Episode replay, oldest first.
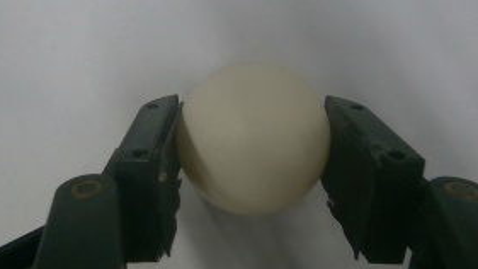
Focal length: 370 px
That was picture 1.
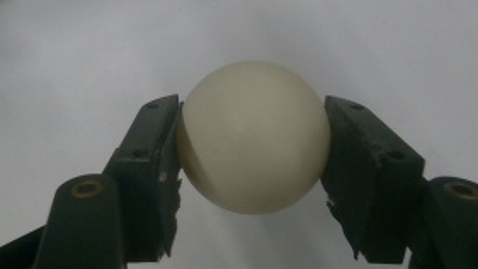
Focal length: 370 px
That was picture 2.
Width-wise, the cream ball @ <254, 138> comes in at 0.033 meters.
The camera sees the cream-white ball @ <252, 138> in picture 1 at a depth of 0.072 meters.
